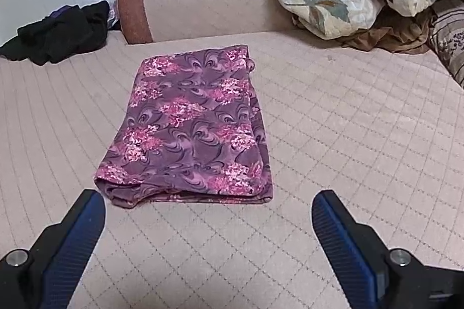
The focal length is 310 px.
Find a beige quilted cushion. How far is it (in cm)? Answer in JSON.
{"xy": [187, 294], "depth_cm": 28.7}
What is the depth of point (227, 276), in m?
0.30
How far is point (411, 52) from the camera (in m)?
0.56
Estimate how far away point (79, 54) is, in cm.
80.6
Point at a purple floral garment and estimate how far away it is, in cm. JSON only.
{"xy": [190, 139], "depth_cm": 41.1}
